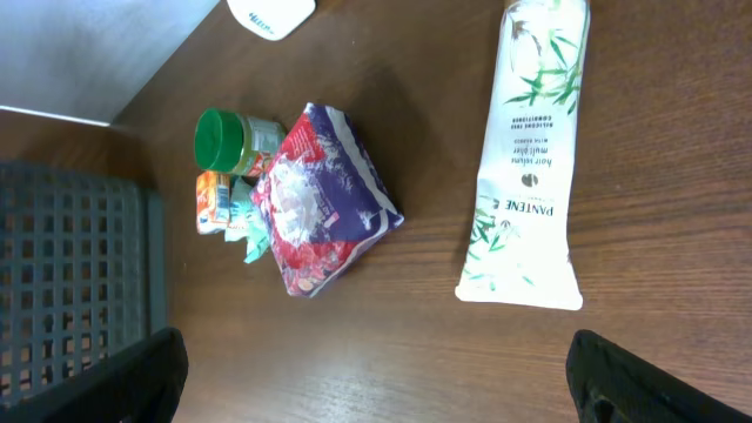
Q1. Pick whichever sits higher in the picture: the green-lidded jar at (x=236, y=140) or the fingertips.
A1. the green-lidded jar at (x=236, y=140)

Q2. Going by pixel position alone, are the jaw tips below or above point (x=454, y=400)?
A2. above

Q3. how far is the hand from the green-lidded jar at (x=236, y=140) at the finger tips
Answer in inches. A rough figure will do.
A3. about 14 inches

